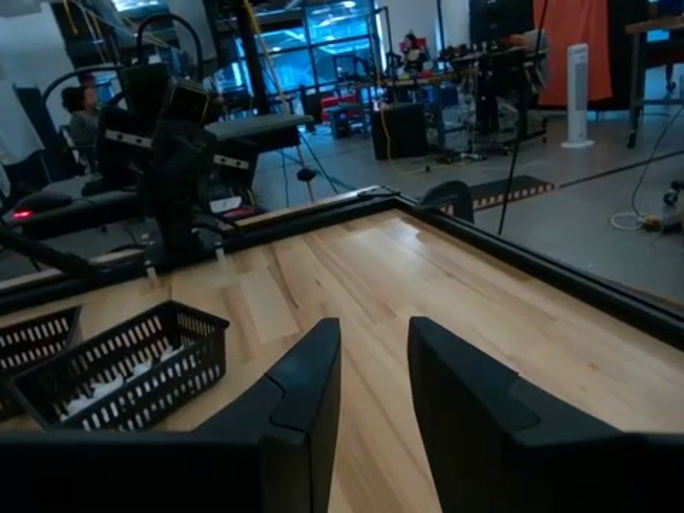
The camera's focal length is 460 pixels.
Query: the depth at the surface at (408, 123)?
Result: I'd say 4785 mm.
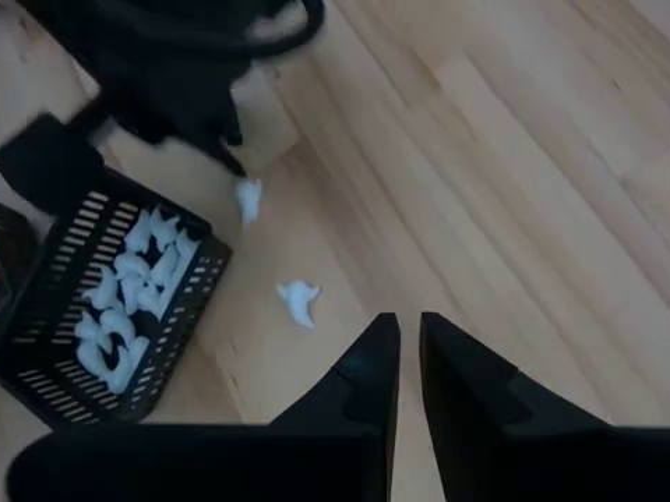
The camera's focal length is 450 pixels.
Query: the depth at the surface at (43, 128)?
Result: I'd say 228 mm.
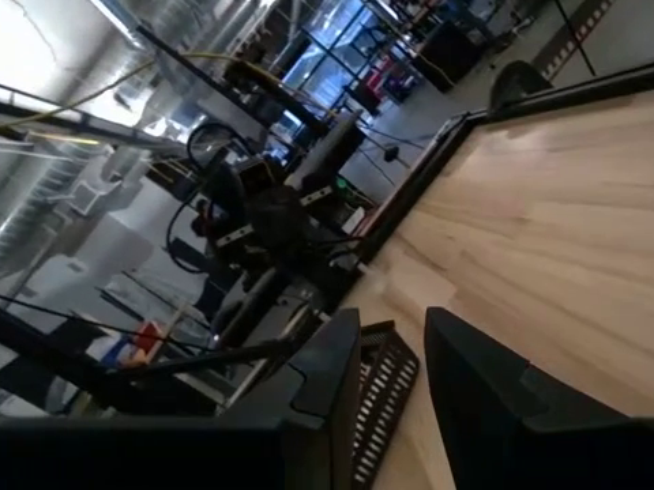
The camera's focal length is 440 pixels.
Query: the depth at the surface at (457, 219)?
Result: I'd say 573 mm.
